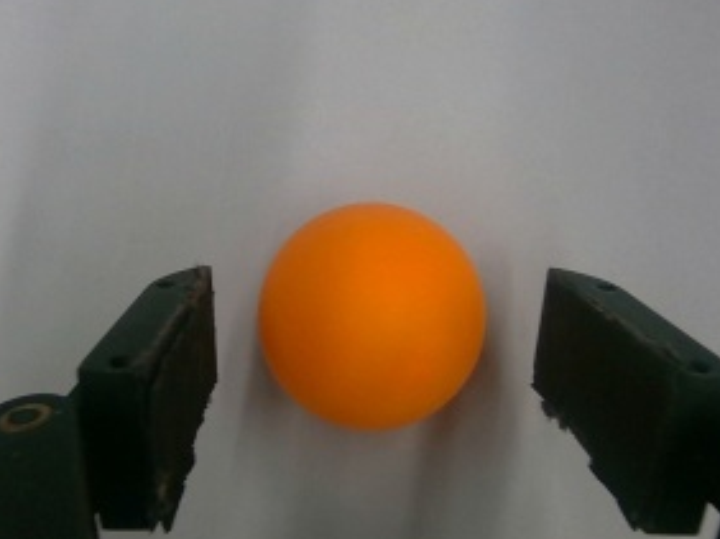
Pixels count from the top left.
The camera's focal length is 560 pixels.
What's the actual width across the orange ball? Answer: 1.5 inches.
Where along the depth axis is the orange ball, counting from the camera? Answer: 3.3 inches.
